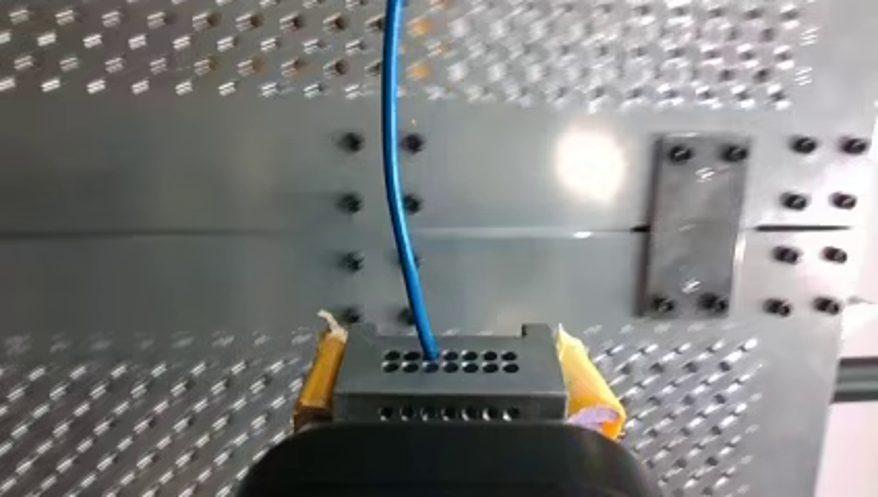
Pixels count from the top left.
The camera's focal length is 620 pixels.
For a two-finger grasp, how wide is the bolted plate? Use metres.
Best guess: 0.051 m.
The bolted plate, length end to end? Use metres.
0.098 m or so.
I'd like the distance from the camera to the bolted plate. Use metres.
The bolted plate sits about 0.337 m away.
